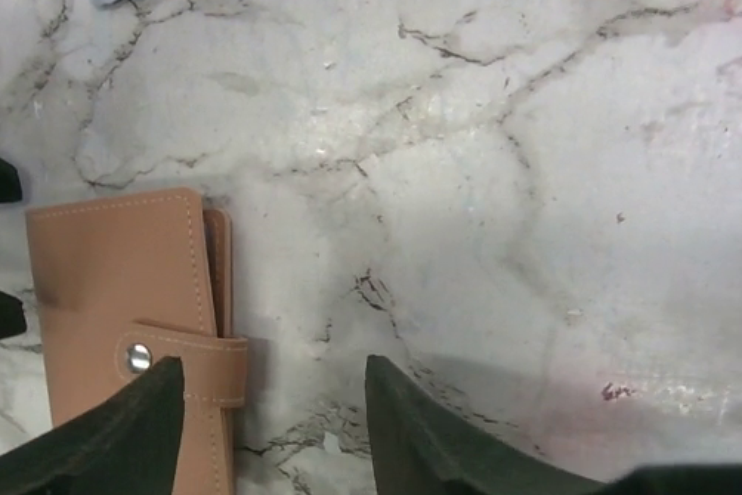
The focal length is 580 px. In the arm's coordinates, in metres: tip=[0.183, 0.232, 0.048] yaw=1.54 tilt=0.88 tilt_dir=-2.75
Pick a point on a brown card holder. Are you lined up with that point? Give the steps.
Brown card holder: at (133, 269)
Going straight down, the gripper lands at: (329, 347)
Error right in the picture ≈ -0.058 m
Error up in the picture ≈ 0.024 m
Picture right, in the arm's axes = (cos(yaw), sin(yaw)) = (cos(1.54), sin(1.54)) = (0.031, 1.000)
Picture up, in the arm's axes = (-sin(yaw), cos(yaw)) = (-1.000, 0.031)
Move = error right * picture right + error up * picture up = -0.058 * (0.031, 1.000) + 0.024 * (-1.000, 0.031) = (-0.026, -0.057) m
Goal = tip + move = (0.183, 0.232) + (-0.026, -0.057) = (0.157, 0.175) m
Length of the move = sqrt((-0.026)^2 + (-0.057)^2) = 0.063 m
Lined up (within 0.02 m)? 0.063 >= 0.02, so no
